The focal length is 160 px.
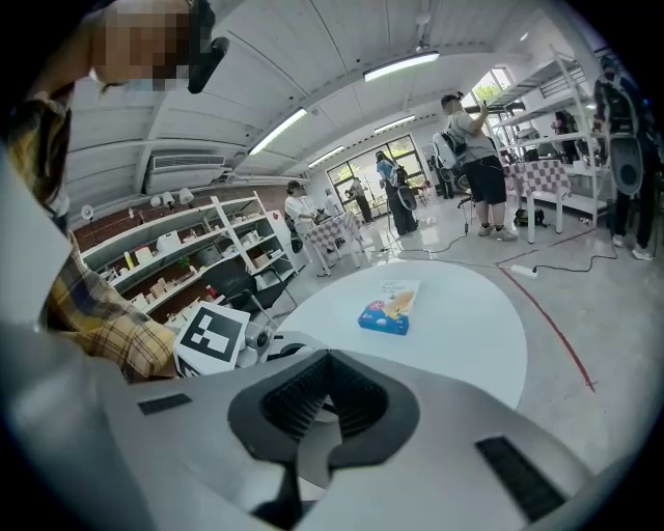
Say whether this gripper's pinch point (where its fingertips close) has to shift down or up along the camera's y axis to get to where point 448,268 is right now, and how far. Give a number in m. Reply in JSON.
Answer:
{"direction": "up", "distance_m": 0.064}

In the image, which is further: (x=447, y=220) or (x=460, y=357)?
(x=447, y=220)

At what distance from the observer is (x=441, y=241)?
1851 mm

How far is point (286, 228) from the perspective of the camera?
357.9cm

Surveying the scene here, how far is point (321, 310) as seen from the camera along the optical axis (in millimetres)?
400

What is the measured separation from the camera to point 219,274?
1.618 m

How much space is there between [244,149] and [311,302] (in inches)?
130.75

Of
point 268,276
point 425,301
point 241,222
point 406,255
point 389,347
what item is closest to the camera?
point 389,347

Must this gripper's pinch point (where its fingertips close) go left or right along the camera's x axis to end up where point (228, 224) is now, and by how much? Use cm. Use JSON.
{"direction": "left", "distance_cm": 158.9}

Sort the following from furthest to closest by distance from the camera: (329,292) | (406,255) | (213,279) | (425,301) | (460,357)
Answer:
(406,255) → (213,279) → (329,292) → (425,301) → (460,357)

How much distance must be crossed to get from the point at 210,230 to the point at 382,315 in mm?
2764

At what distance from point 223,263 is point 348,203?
4535 mm

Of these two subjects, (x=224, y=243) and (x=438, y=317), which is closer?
(x=438, y=317)

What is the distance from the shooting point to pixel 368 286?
1.308ft

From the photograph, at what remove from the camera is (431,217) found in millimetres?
2964

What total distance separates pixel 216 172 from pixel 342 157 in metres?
4.093

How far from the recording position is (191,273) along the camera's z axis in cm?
152.6

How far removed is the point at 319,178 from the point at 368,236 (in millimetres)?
3036

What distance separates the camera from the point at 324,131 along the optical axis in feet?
9.828

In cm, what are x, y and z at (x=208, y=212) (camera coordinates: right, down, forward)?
(-190.1, -93.4, 195.8)

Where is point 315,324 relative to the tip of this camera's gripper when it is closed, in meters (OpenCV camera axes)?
(-0.030, 0.069, 0.253)

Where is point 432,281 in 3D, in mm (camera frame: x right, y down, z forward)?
(217, 19, 305)

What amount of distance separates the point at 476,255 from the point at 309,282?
2354 mm

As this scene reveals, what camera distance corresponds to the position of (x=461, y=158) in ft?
3.706

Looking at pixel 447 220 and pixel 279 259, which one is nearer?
pixel 447 220

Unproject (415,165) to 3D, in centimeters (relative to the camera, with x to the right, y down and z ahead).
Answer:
(286.9, -367.5, 437.4)

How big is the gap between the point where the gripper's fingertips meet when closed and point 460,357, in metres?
0.186
